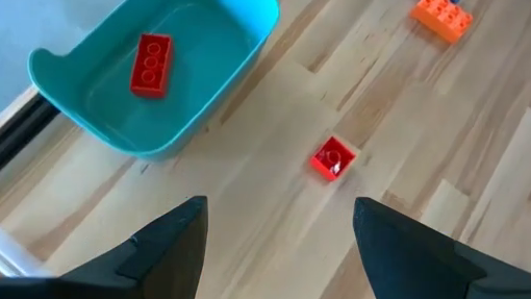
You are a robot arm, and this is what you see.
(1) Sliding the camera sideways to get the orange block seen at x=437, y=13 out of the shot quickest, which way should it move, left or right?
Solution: left
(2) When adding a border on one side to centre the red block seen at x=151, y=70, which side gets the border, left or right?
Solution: left
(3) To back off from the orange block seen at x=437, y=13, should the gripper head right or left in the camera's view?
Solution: left
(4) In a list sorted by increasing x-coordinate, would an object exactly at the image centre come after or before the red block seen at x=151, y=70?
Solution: after
